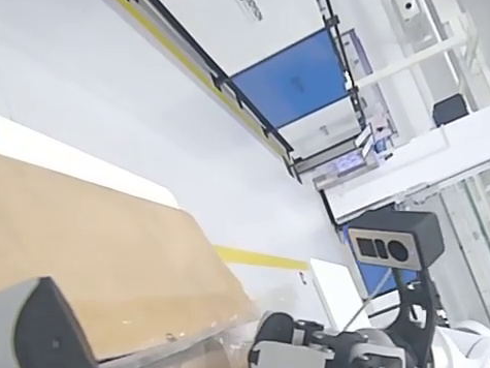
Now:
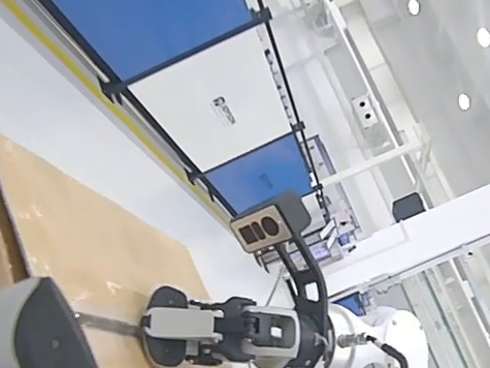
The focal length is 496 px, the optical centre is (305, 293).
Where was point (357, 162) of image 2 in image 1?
[396, 60]
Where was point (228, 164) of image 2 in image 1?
[256, 67]
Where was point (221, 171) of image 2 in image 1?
[249, 74]
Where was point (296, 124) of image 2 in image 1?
[330, 18]
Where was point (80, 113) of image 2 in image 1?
[94, 16]
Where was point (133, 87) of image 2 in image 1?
out of view
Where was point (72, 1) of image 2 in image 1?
out of view
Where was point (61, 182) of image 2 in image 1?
out of view
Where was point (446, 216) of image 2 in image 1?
out of view
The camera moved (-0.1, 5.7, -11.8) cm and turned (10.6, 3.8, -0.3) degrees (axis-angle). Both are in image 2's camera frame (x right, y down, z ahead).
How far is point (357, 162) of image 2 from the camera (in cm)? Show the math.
Match in image 1: (396, 60)
Lens distortion: small
Corrected for the turn = (396, 60) rotated by (-10.6, -3.8, 0.3) degrees = (358, 166)
Shift in y = 166 - 162 = 4 px, too small to triangulate
Estimated depth ≈ 662.1 cm
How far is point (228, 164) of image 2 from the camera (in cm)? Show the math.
Match in image 1: (256, 67)
Lens distortion: small
Corrected for the turn = (256, 67) rotated by (-10.6, -3.8, 0.3) degrees = (227, 169)
Shift in y = 169 - 164 = 5 px, too small to triangulate
Estimated depth ≈ 452.9 cm
